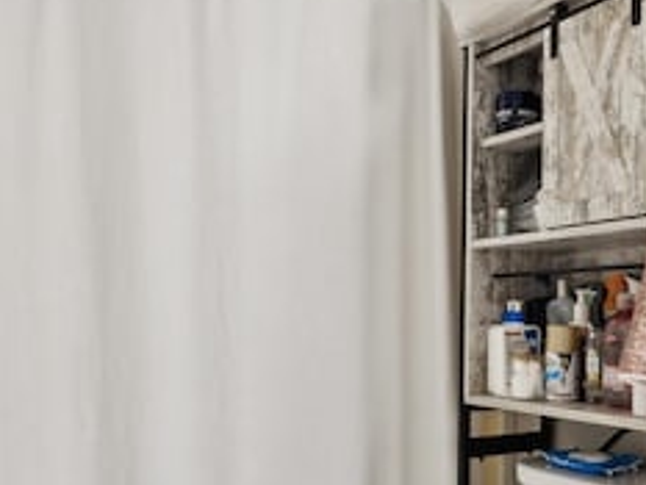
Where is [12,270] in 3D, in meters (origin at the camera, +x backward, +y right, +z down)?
(-1.44, -0.48, 0.06)

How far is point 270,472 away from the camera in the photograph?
1546mm

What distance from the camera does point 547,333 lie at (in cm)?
141

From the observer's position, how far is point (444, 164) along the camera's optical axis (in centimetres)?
174

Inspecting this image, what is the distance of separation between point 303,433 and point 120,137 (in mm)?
627

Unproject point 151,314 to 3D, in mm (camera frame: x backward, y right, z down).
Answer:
(-1500, -285, 135)

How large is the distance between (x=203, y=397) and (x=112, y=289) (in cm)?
24

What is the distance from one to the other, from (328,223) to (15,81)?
1.83 ft

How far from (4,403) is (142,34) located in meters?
0.67

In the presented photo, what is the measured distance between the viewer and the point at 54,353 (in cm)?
145

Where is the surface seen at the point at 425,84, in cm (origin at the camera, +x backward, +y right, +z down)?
(-173, 23, -33)

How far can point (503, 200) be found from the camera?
5.27ft

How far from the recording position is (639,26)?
1188 mm

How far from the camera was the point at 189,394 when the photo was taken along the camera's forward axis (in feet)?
4.96

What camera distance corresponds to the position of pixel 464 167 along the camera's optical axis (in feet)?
5.56

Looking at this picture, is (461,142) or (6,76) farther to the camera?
(461,142)

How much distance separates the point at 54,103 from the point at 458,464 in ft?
3.25

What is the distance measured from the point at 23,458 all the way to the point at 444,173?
3.13ft

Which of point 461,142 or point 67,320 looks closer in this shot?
point 67,320

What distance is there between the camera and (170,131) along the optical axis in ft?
5.11
